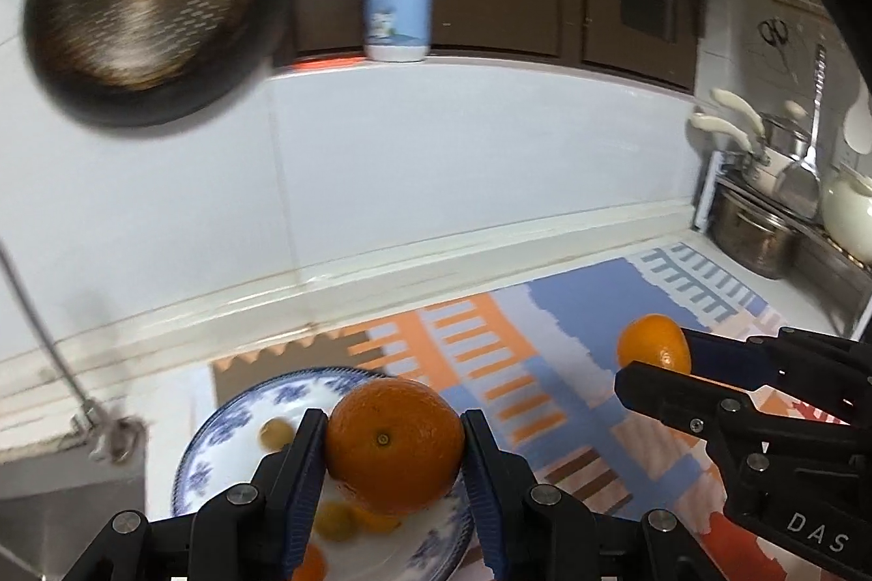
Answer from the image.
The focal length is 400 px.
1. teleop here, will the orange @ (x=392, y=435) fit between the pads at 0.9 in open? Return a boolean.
false
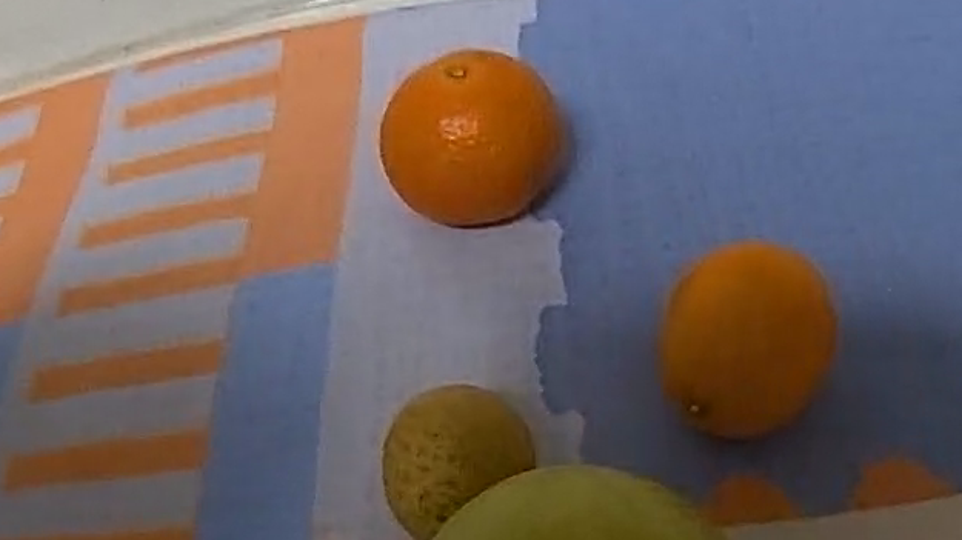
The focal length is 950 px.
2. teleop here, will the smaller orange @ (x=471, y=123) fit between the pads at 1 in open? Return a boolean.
false
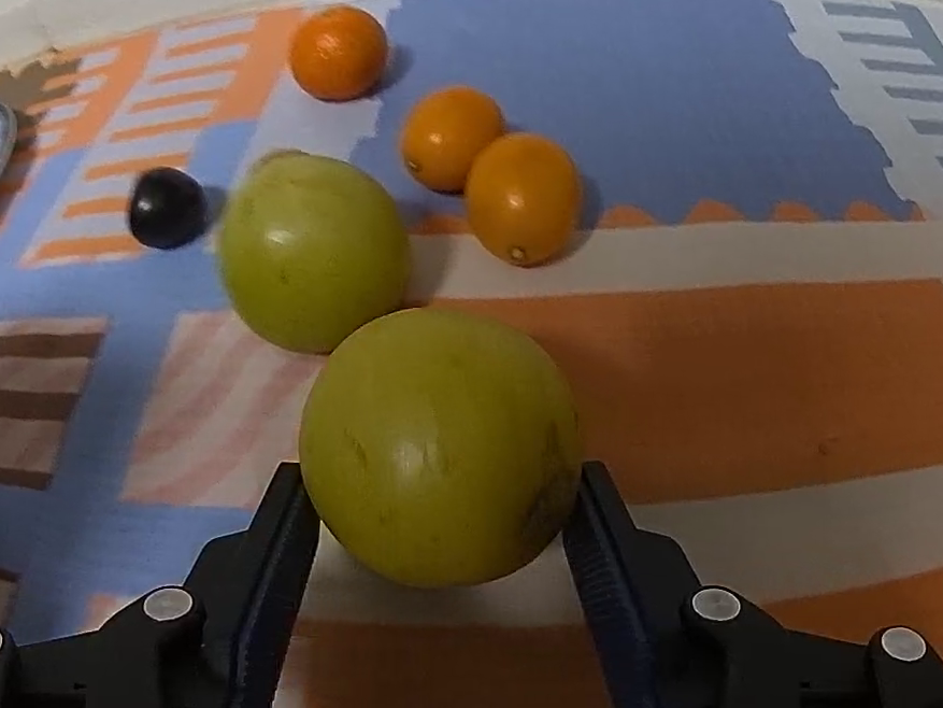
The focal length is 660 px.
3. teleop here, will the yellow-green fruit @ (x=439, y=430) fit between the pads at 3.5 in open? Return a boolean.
true
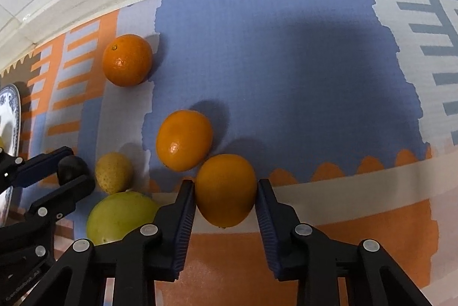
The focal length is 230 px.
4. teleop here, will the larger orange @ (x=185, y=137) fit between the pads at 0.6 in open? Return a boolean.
false
